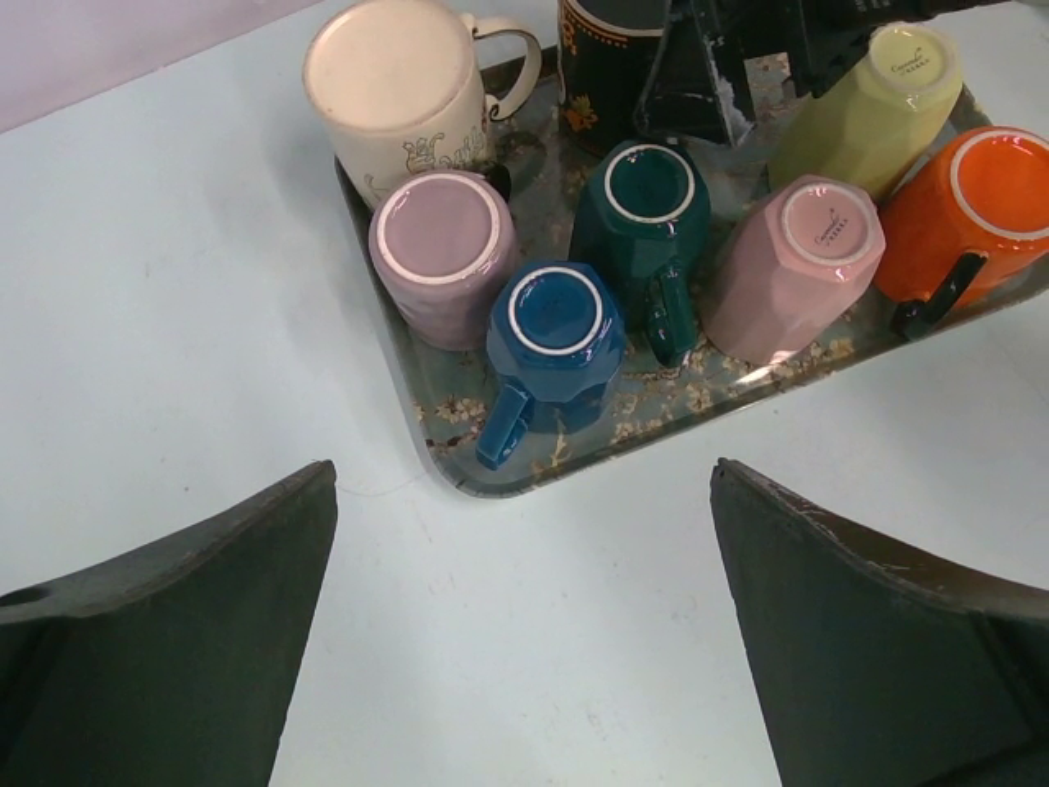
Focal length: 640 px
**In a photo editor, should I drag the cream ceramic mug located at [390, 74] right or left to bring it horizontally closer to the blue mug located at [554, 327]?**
right

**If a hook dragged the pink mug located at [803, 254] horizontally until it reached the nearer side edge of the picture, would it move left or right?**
right

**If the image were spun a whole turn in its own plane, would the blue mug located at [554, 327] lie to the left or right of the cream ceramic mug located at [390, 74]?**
right

